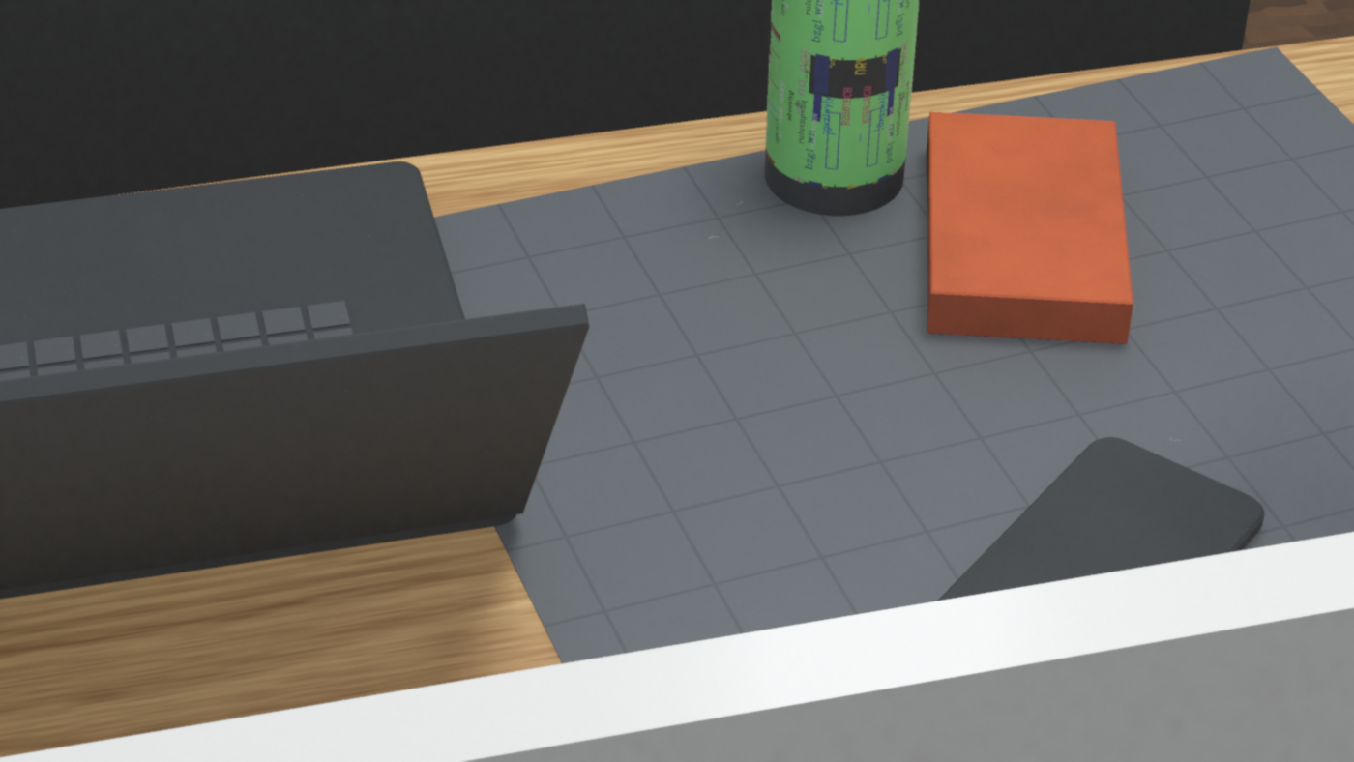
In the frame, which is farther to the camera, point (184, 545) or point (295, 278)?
point (295, 278)

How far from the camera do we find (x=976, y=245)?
1.254 metres

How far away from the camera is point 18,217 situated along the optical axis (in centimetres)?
127.5

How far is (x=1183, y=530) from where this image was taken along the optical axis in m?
1.134

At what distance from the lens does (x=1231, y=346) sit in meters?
1.239

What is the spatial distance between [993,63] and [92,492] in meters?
0.896

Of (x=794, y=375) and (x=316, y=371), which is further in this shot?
(x=794, y=375)

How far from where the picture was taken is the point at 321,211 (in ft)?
4.209

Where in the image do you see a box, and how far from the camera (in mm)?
[1026,229], 1264 mm

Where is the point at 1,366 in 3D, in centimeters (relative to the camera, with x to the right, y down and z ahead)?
(-27.8, -0.6, 119.1)

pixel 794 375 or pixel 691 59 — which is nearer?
pixel 794 375

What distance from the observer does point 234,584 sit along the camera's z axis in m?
1.113

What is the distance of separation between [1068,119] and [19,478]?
0.562 meters

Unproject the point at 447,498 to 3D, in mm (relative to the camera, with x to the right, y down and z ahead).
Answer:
(-87, 44, 1094)

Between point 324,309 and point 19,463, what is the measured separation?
0.287 m

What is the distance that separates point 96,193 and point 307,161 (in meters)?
0.122

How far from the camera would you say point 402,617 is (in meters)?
1.100

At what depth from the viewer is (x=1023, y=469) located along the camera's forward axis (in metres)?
1.173
